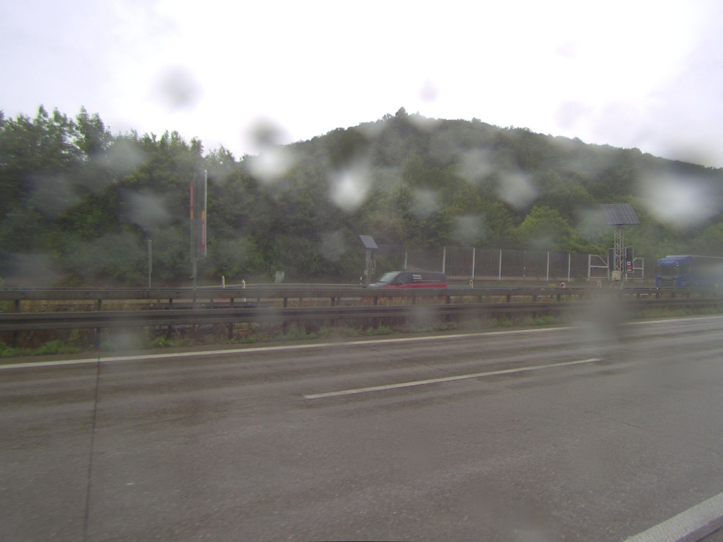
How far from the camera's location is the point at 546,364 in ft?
25.5

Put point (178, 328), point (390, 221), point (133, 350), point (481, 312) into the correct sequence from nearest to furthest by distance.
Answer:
point (133, 350)
point (178, 328)
point (481, 312)
point (390, 221)

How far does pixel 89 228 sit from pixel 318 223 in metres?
17.5

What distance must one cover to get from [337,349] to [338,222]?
32.5 meters

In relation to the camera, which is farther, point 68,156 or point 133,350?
point 68,156

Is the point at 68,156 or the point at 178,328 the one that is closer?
the point at 178,328

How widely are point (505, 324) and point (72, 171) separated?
31392mm

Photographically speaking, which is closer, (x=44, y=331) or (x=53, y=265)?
(x=44, y=331)

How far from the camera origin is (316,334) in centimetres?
1075

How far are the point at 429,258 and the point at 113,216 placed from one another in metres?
28.4

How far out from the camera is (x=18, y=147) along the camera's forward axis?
100ft

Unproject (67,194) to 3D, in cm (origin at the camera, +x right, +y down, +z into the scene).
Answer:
(-2086, -519, 3169)

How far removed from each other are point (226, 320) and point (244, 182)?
30.7 metres

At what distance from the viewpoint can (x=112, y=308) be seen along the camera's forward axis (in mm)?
9577

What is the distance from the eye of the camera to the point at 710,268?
39.1 metres

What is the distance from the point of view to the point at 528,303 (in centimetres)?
1525

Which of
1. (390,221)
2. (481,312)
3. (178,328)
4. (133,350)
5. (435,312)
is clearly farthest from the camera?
(390,221)

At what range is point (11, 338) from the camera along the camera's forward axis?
8300 millimetres

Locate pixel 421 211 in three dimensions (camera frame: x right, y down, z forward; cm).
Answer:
(614, -587, 4544)

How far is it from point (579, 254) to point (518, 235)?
1089 centimetres

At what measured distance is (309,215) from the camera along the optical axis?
39.3 metres

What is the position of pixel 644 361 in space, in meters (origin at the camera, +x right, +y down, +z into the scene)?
(5.22, 1.60, 8.18)

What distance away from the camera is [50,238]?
30402 millimetres
